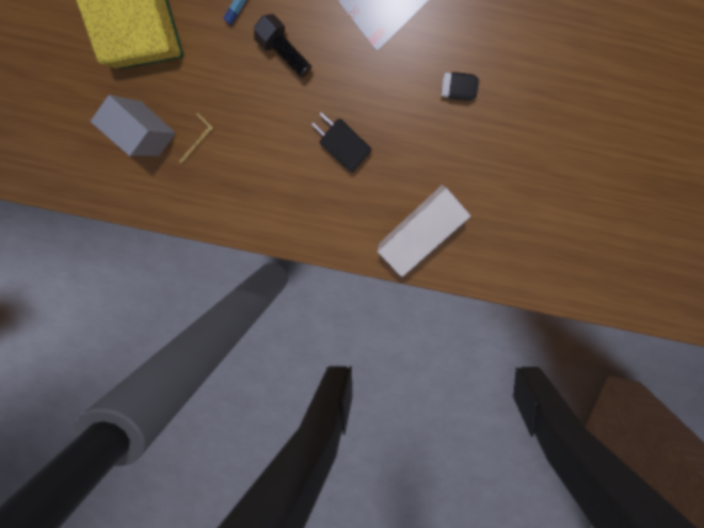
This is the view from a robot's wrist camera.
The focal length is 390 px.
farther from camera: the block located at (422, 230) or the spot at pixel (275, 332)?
the spot at pixel (275, 332)
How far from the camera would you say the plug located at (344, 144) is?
395 mm
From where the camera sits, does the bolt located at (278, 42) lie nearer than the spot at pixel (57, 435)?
yes
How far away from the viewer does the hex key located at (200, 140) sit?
424 mm
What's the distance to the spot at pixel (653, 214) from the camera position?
387 mm
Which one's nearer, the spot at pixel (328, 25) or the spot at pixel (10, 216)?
the spot at pixel (328, 25)
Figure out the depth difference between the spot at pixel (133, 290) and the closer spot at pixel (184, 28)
839 mm
